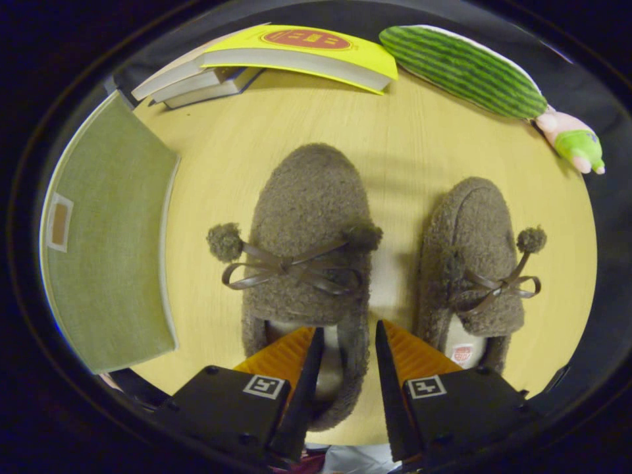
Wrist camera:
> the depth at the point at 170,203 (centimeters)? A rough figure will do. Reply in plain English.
Somewhere near 21 centimeters.
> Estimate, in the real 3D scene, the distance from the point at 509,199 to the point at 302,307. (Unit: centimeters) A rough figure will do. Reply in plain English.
Straight line: 26 centimeters.
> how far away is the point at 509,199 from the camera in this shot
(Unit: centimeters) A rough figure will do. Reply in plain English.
About 17 centimeters.
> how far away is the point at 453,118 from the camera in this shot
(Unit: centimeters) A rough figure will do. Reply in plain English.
The camera is 20 centimeters from the point at 453,118.
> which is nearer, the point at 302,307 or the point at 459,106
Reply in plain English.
The point at 302,307 is the nearer one.
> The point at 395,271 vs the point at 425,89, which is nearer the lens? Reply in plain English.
It looks like the point at 395,271 is nearer.
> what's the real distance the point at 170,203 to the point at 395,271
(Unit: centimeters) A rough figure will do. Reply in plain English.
approx 27 centimeters
